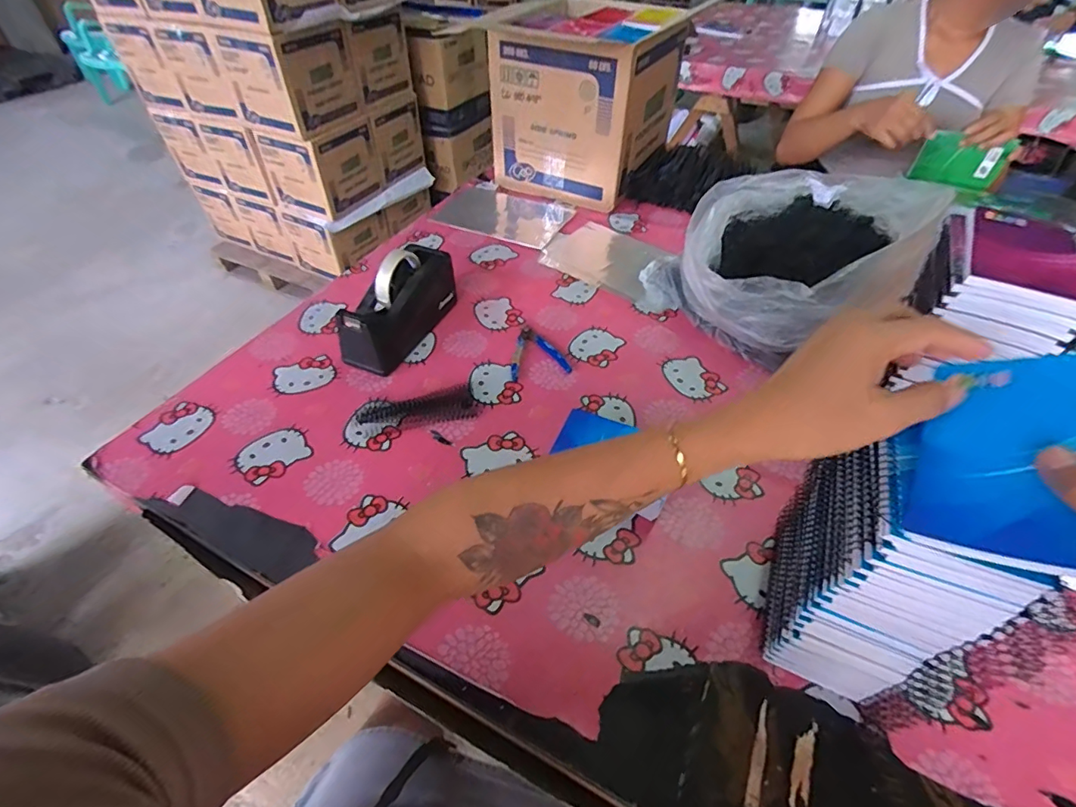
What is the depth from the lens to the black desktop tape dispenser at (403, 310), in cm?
71.4
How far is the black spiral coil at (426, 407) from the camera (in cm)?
64.9
